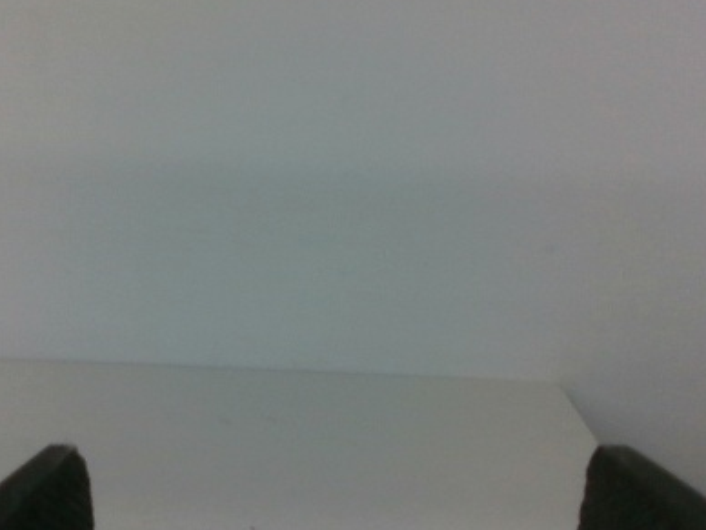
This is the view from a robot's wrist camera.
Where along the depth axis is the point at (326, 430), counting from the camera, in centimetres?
~58.1 cm
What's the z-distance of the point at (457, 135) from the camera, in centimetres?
~62.1 cm
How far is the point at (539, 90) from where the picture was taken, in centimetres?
~61.5 cm
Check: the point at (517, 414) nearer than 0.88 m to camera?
Yep
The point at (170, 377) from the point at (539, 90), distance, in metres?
~0.355 m
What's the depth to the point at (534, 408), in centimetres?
~64.1 cm
